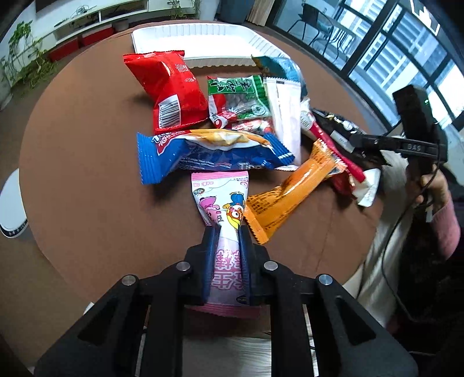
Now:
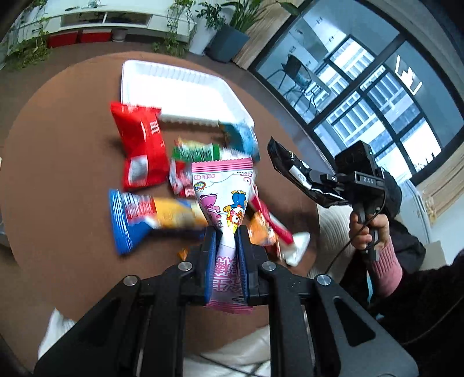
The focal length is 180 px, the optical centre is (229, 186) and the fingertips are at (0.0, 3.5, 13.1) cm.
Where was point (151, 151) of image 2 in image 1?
[181, 88]
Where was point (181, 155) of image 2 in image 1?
[218, 87]
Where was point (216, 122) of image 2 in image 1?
[250, 59]
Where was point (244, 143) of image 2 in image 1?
[287, 73]
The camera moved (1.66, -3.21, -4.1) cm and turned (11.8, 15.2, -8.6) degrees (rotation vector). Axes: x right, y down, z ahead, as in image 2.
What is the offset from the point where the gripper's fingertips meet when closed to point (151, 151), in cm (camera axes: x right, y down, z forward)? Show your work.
In image 1: (181, 88)
Lens distortion: too large to triangulate
Estimated depth ≈ 19.6 cm
Right of the camera ≈ -9.2 cm
Down from the camera ≈ -4.2 cm
Offset = (right, down, depth) − fingertips = (-9.2, -4.2, 19.6) − (0.0, 3.5, 13.1) = (-9.2, -7.7, 6.5) cm
If I closed now, would that point be between the fingertips? no
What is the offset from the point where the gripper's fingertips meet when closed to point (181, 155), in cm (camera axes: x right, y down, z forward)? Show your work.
In image 1: (218, 87)
Lens distortion: too large to triangulate
Estimated depth ≈ 23.4 cm
Right of the camera ≈ -6.5 cm
Down from the camera ≈ -4.3 cm
Offset = (right, down, depth) − fingertips = (-6.5, -4.3, 23.4) − (0.0, 3.5, 13.1) = (-6.5, -7.8, 10.3) cm
If I closed now, would that point be between the fingertips? no
